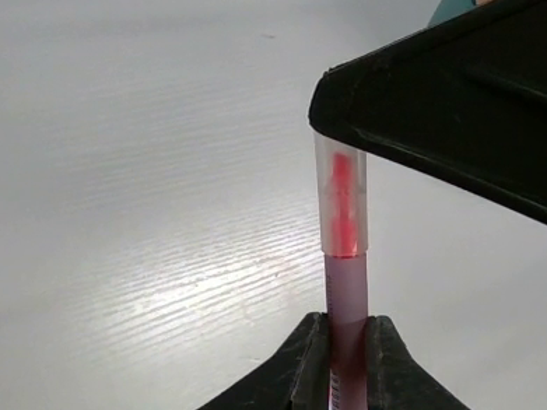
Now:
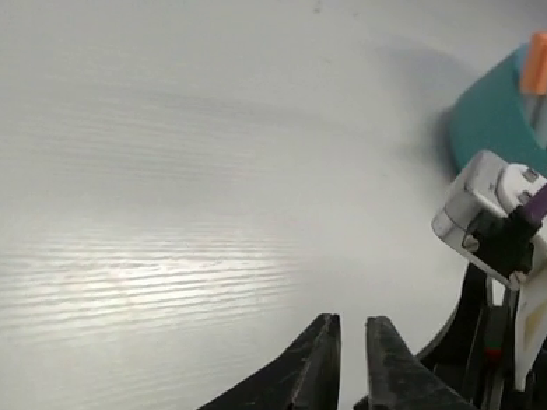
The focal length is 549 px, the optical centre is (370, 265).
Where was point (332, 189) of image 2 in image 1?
[302, 172]
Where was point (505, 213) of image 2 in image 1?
moved
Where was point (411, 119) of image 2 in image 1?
hidden
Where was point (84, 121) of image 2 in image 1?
[25, 183]
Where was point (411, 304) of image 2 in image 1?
[415, 268]
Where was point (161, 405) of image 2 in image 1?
out of view
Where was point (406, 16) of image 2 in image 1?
out of view
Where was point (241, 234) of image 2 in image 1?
[212, 249]
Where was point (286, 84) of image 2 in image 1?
[228, 76]
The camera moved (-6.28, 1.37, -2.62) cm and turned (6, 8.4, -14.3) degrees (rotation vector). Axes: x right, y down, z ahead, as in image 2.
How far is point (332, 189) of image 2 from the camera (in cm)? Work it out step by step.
Match in image 1: (302, 172)
Lens distortion: small
With the camera's turn undone = (302, 172) rotated by (-6, -8.4, 14.3) degrees = (239, 204)
Parallax in x = 239 - 332 = -93 px
Pixels from centre = 239 - 370 = -131 px
Depth = (focal length · move right - pixels from centre · move ahead) / parallax = (549 · (-6.28) - (-131) · (-2.62)) / (-93) = (-3447.72 - 343.22) / (-93) = -3790.94 / (-93) = 40.8 cm
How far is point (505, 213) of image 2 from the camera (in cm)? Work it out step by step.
Match in image 1: it moved, so can't triangulate
Depth by eye ≈ 17.8 cm
